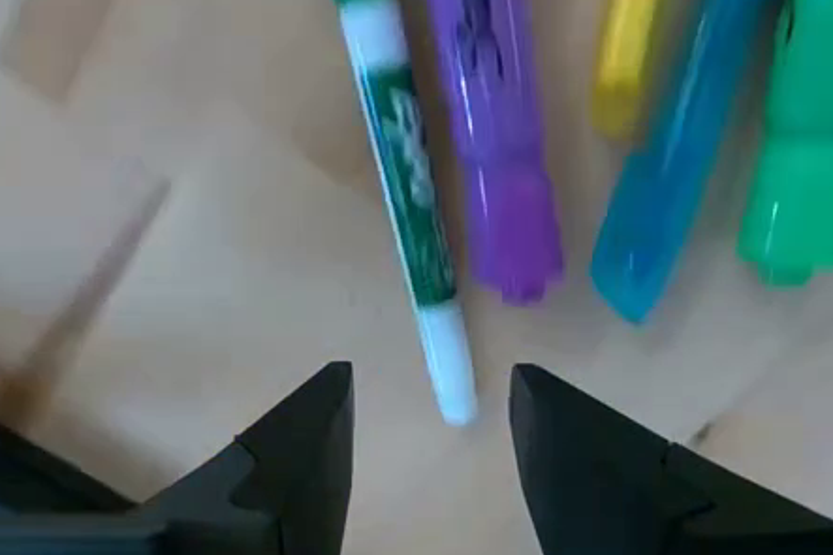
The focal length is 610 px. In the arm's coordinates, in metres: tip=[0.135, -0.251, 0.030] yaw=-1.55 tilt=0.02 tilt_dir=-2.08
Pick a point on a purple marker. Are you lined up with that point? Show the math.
Purple marker: pixel (529, 262)
Going straight down, the gripper lands at: (429, 326)
Gap right in the image: about 0.020 m
Gap up in the image: about 0.018 m
Image right, in the arm's axes = (cos(yaw), sin(yaw)) = (cos(-1.55), sin(-1.55)) = (0.021, -1.000)
Image up, in the arm's axes = (-sin(yaw), cos(yaw)) = (1.000, 0.021)
Move = gap right * image right + gap up * image up = 0.020 * (0.021, -1.000) + 0.018 * (1.000, 0.021) = (0.018, -0.020) m
Target = tip + move = (0.135, -0.251) + (0.018, -0.020) = (0.153, -0.271) m
Distance to move = sqrt(0.018^2 + (-0.020)^2) = 0.027 m
Lined up (within 0.02 m)? 0.027 >= 0.02, so no
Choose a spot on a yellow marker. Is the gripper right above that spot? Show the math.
Yellow marker: pixel (621, 68)
Going straight down, the gripper lands at: (429, 326)
Gap right in the image: about 0.035 m
Gap up in the image: about 0.055 m
Image right, in the arm's axes = (cos(yaw), sin(yaw)) = (cos(-1.55), sin(-1.55)) = (0.021, -1.000)
Image up, in the arm's axes = (-sin(yaw), cos(yaw)) = (1.000, 0.021)
Move = gap right * image right + gap up * image up = 0.035 * (0.021, -1.000) + 0.055 * (1.000, 0.021) = (0.056, -0.034) m
Target = tip + move = (0.135, -0.251) + (0.056, -0.034) = (0.191, -0.285) m
Distance to move = sqrt(0.056^2 + (-0.034)^2) = 0.066 m
Lined up (within 0.02 m)? 0.066 >= 0.02, so no
